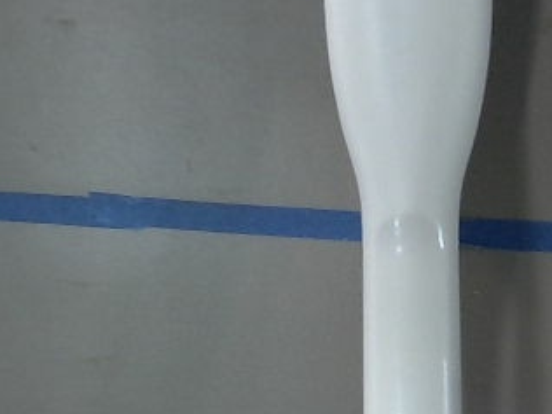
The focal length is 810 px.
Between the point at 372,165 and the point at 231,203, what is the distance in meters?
0.081

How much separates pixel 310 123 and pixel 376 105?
0.214 ft

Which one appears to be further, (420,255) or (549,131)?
(549,131)

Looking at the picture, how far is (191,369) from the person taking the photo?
273 mm

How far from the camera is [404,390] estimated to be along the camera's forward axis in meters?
0.183

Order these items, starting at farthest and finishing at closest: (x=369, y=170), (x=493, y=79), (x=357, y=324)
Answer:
(x=357, y=324)
(x=493, y=79)
(x=369, y=170)

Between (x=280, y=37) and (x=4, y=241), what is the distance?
0.112 meters

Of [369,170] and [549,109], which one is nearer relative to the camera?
[369,170]

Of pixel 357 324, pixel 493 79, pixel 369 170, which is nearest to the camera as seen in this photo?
pixel 369 170

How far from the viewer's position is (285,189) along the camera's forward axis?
0.823 ft

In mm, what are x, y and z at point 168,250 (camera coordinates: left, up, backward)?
(34, -14, -261)

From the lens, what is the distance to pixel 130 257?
263mm

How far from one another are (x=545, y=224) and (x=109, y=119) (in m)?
0.138

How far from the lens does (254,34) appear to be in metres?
0.238

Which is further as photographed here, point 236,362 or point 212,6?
point 236,362

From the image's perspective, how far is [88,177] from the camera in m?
0.257

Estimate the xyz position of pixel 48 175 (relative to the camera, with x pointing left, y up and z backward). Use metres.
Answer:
(0.072, 0.010, -0.258)

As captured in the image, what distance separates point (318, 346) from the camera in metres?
0.265

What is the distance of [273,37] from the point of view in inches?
9.35

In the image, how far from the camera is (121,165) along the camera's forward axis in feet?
0.835

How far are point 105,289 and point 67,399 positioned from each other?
44mm

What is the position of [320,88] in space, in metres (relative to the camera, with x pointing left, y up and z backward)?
(-0.013, 0.036, -0.240)

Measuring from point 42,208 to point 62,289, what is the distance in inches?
1.09
